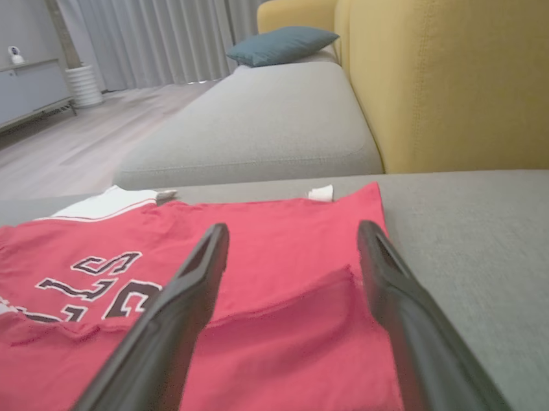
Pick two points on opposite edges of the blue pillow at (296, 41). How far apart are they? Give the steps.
True size ≈ 51.5 cm
Opposite edges: (235, 60), (330, 32)
Size in pixels = √((330 − 235)² + (60 − 32)²) = 99 px
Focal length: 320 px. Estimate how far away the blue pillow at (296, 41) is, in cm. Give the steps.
Depth = focal length × true size ÷ size in pixels = 320 × 51.5 ÷ 99 = 166.5 cm
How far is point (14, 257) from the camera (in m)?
0.303
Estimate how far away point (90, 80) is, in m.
3.078
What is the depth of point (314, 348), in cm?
18.9
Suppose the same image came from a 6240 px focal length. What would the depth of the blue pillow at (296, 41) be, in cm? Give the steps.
Depth = focal length × true size ÷ size in pixels = 6240 × 51.5 ÷ 99 = 3246.1 cm
